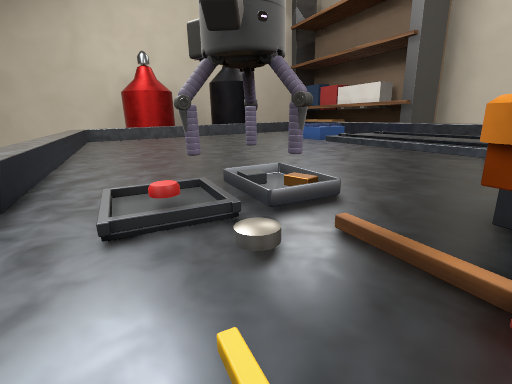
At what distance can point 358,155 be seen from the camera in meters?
0.967

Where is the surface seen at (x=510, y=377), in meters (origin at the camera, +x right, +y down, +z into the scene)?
(0.140, 0.102, 0.155)

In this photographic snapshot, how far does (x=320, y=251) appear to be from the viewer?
301 millimetres

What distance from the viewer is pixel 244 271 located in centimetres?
26.6

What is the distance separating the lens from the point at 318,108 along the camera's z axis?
10.766 ft

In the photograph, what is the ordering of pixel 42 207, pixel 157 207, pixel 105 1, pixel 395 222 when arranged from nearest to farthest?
pixel 395 222 → pixel 157 207 → pixel 42 207 → pixel 105 1

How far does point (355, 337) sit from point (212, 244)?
18.5cm

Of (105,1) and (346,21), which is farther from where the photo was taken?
(346,21)

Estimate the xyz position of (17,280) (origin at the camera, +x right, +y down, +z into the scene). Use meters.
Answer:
(-0.222, 0.082, 0.261)

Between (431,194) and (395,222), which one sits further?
(431,194)

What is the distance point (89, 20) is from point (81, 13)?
0.076 metres

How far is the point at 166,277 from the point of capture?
26.0 cm

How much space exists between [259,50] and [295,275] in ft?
0.668

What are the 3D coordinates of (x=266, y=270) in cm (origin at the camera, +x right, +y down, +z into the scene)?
(1.0, 7.5, 26.7)

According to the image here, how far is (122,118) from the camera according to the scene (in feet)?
9.609

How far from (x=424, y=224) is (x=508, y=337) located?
19.9 cm

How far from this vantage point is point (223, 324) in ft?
0.654

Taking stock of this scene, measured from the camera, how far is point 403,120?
2.324 meters

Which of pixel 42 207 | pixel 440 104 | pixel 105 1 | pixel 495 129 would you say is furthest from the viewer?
pixel 105 1

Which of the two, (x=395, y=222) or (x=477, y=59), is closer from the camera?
(x=395, y=222)

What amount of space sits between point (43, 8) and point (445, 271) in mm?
3454

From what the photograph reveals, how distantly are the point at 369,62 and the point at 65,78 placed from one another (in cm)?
298.9

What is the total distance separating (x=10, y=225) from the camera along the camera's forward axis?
400 mm
